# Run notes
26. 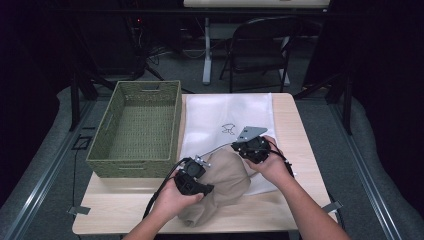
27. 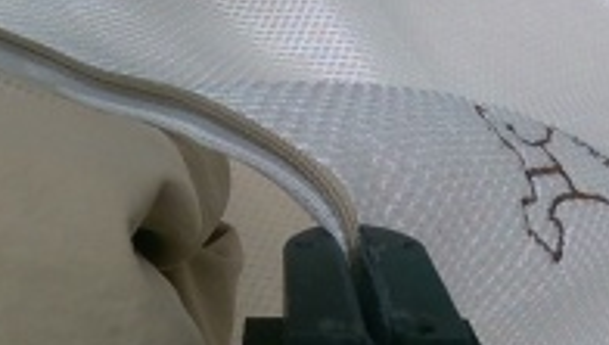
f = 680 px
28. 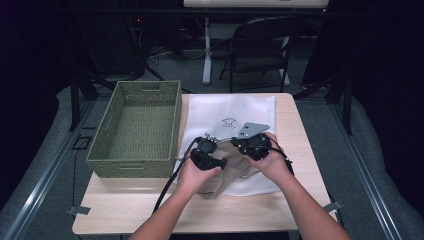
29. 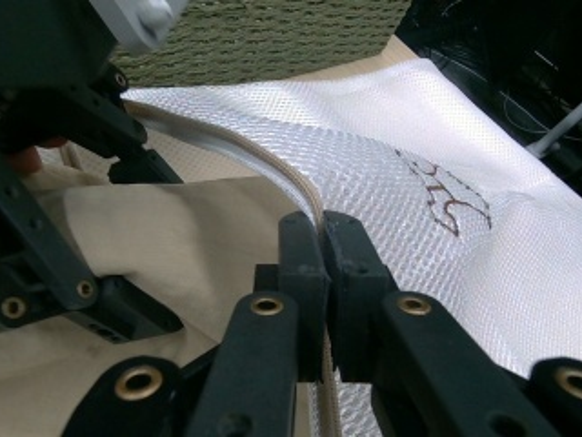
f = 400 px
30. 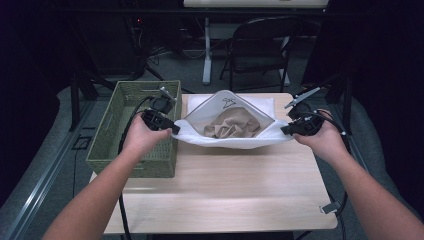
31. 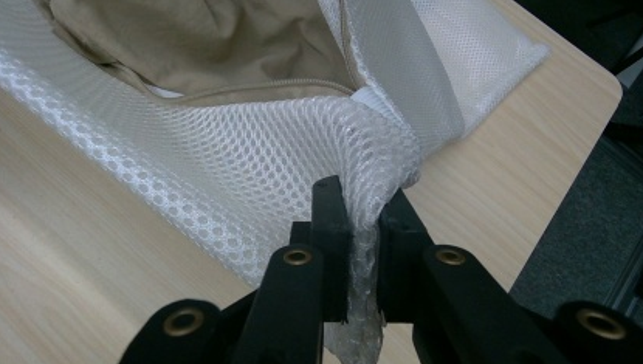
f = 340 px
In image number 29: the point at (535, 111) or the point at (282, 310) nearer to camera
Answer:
point at (282, 310)
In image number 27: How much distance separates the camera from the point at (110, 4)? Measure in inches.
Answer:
11.4
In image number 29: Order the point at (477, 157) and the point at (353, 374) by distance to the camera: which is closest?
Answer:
point at (353, 374)
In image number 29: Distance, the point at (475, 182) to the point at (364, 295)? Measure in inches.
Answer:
12.6
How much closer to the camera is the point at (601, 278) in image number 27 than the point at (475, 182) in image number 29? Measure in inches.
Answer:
3.9
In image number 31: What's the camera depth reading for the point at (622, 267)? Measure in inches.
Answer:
38.8
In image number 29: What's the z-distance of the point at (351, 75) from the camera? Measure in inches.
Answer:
16.0
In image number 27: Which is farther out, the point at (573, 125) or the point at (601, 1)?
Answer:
point at (601, 1)
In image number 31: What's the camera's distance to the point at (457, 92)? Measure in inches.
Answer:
13.5
